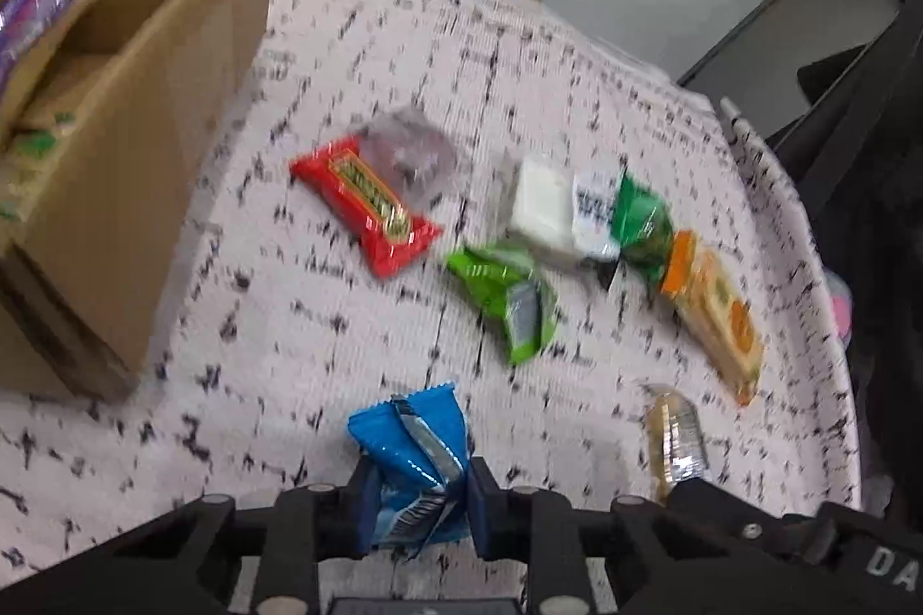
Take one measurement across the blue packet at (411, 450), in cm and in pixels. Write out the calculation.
Real size ≈ 4.4 cm
Edge pixels: (400, 396), (430, 542)
Size in the image = √((430 - 400)² + (542 - 396)²) = 149 px
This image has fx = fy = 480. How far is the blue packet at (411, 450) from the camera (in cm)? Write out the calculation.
Distance = focal length × real size / size in the image = 480 × 4.4 / 149 = 14.2 cm
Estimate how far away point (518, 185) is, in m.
0.22
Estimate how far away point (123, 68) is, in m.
0.08
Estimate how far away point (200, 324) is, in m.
0.16
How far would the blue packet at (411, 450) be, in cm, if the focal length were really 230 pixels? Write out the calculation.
Distance = focal length × real size / size in the image = 230 × 4.4 / 149 = 6.8 cm
